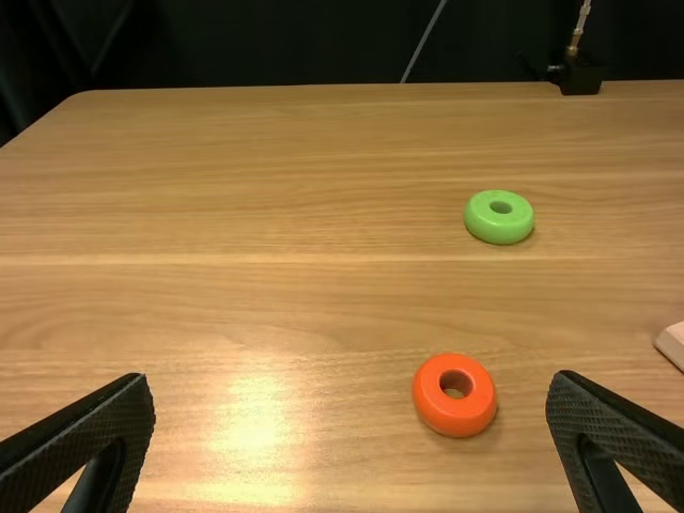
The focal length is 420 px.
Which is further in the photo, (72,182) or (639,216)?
(72,182)

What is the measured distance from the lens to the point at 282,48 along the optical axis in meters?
0.602

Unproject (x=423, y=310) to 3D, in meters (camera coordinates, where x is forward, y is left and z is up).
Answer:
(0.275, -0.051, -0.037)

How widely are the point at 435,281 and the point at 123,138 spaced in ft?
1.296

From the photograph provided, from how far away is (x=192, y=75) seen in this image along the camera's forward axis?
0.628 metres

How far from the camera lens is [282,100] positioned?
0.538m

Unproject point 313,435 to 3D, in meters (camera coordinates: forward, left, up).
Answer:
(0.214, 0.016, -0.093)

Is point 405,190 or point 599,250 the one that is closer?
point 599,250

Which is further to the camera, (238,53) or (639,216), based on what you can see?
(238,53)

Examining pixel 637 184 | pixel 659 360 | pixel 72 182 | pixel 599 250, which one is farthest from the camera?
pixel 72 182

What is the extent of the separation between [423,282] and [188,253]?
0.589 feet

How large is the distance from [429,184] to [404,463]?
25.2 centimetres

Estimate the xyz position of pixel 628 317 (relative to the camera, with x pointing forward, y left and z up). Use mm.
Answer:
(265, -181, -41)

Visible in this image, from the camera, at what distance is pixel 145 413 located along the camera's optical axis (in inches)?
3.12

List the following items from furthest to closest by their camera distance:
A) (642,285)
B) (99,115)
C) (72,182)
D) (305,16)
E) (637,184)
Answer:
(305,16), (99,115), (72,182), (637,184), (642,285)

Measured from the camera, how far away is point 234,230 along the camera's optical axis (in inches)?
13.49

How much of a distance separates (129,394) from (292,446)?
0.154 m

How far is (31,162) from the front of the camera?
1.435 feet

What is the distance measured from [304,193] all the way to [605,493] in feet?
1.102

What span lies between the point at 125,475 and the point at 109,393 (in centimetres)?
1.4

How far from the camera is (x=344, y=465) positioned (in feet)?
0.664

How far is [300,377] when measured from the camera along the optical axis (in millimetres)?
239

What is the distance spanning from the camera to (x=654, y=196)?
36.3 cm
